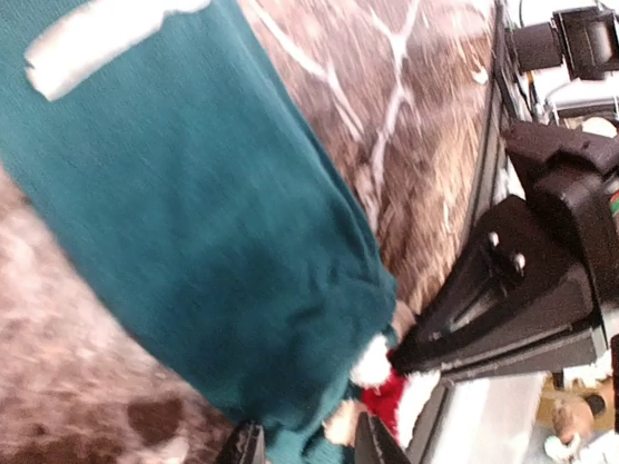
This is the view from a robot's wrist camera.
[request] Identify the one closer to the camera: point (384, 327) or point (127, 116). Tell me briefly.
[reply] Point (127, 116) is closer.
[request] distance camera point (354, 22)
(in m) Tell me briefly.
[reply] I'd estimate 0.149m.
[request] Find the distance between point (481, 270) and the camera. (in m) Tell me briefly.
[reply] Its depth is about 0.141m.
